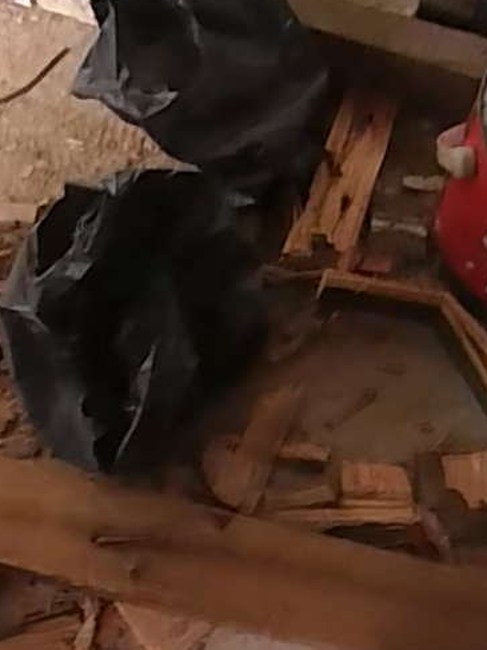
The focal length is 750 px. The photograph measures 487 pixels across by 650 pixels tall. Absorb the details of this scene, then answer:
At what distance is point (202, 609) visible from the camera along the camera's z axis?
421mm

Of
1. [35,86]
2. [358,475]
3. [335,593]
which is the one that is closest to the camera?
[335,593]

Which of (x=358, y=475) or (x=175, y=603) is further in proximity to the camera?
(x=358, y=475)

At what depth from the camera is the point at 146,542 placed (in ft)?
1.40

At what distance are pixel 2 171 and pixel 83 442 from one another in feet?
0.86

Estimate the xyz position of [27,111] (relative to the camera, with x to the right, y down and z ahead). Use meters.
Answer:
(-0.181, -0.178, 0.630)

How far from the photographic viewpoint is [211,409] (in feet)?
1.63

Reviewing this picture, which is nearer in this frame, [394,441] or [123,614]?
[123,614]

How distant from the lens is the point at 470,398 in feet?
1.70

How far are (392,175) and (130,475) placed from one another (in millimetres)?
330

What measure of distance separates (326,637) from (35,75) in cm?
50.7

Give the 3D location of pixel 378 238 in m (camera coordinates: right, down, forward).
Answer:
(0.103, -0.066, 0.579)

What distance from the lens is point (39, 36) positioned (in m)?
0.67

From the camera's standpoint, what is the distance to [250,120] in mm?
505

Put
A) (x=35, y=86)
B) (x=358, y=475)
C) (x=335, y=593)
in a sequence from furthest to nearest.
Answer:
(x=35, y=86) > (x=358, y=475) > (x=335, y=593)

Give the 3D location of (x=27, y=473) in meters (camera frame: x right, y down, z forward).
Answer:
(-0.130, 0.089, 0.443)

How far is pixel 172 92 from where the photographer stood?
46.3 centimetres

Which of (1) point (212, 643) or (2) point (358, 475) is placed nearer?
(1) point (212, 643)

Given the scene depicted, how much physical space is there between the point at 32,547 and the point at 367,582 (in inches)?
7.68

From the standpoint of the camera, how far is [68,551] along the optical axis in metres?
0.42

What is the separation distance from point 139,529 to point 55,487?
2.25 inches

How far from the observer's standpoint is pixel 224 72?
499 mm

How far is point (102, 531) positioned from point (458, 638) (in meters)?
0.21
